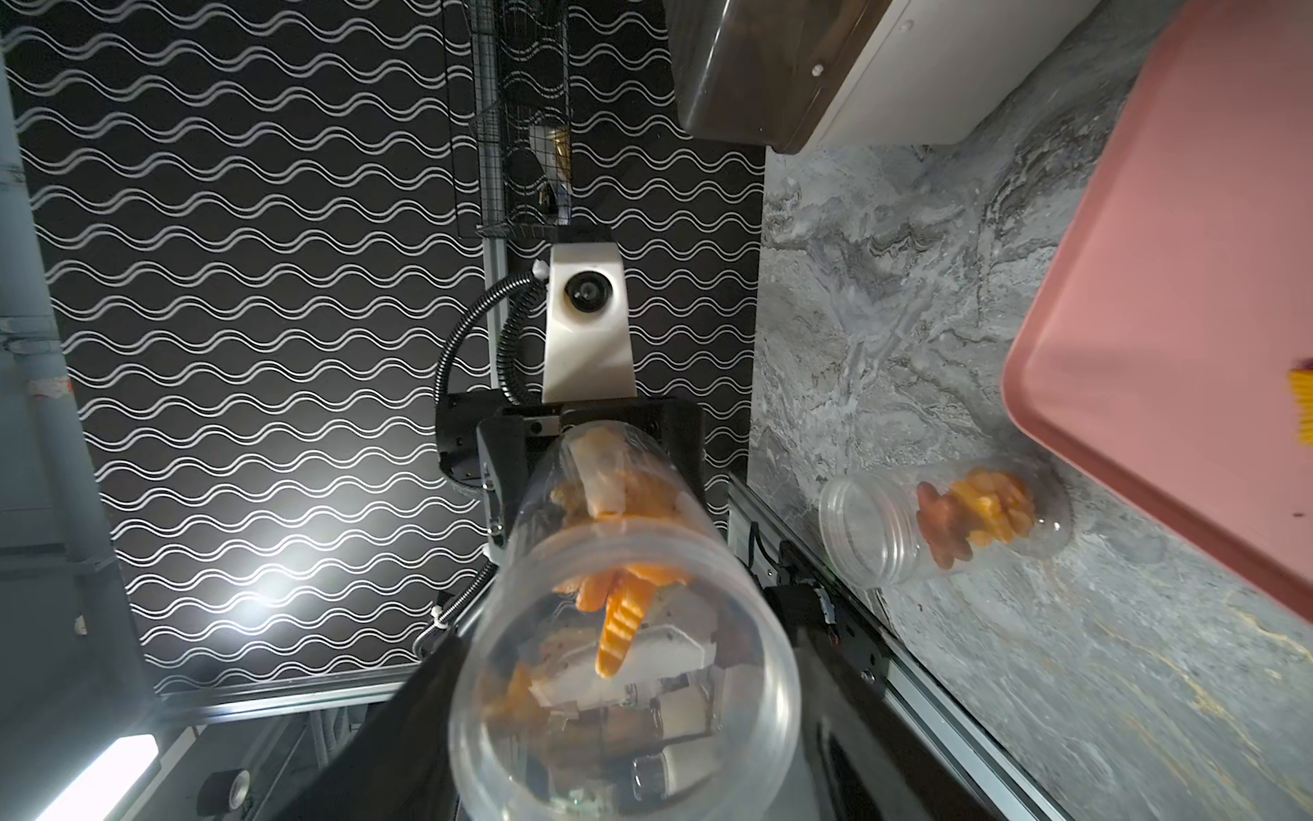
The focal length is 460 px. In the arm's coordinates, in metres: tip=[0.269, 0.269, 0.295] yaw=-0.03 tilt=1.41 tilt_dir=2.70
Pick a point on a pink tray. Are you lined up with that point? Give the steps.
Pink tray: at (1164, 334)
Where the gripper would land if lowered vertically: right of the image
Error right in the image ≈ -0.092 m
Error up in the image ≈ 0.075 m
Image right, in the arm's axes = (cos(yaw), sin(yaw)) = (cos(-0.03), sin(-0.03)) = (1.000, -0.030)
Image up, in the arm's axes = (-sin(yaw), cos(yaw)) = (0.030, 1.000)
Move = error right × image right + error up × image up = -0.092 × (1.000, -0.030) + 0.075 × (0.030, 1.000) = (-0.090, 0.078) m
New position = tip + move = (0.269, 0.269) + (-0.090, 0.078) = (0.179, 0.347) m
Length of the move = √((-0.090)² + 0.078²) = 0.119 m
Lined up (within 0.02 m)? 0.119 ≥ 0.02, so no
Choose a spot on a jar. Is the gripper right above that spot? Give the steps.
Jar: at (968, 514)
Where the gripper would land if lowered vertically: right of the image
Error right in the image ≈ -0.143 m
Error up in the image ≈ -0.021 m
Image right, in the arm's axes = (cos(yaw), sin(yaw)) = (cos(-0.03), sin(-0.03)) = (1.000, -0.030)
Image up, in the arm's axes = (-sin(yaw), cos(yaw)) = (0.030, 1.000)
Move = error right × image right + error up × image up = -0.143 × (1.000, -0.030) + (-0.021) × (0.030, 1.000) = (-0.144, -0.017) m
New position = tip + move = (0.269, 0.269) + (-0.144, -0.017) = (0.125, 0.252) m
Length of the move = √((-0.144)² + (-0.017)²) = 0.145 m
Lined up (within 0.02 m)? 0.145 ≥ 0.02, so no
